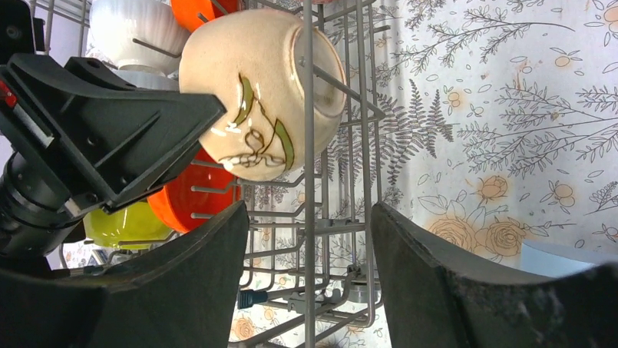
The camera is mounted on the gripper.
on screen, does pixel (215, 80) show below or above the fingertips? Above.
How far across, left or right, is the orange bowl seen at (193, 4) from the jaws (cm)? Left: 11.8 centimeters.
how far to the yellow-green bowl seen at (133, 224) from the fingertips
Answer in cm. 27.2 centimeters.
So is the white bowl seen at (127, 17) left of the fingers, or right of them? Left.
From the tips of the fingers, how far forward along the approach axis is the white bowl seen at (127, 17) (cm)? 27.7 centimeters.
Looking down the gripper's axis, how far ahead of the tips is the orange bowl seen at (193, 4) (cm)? 25.7 centimeters.
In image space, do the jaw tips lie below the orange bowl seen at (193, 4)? Yes.
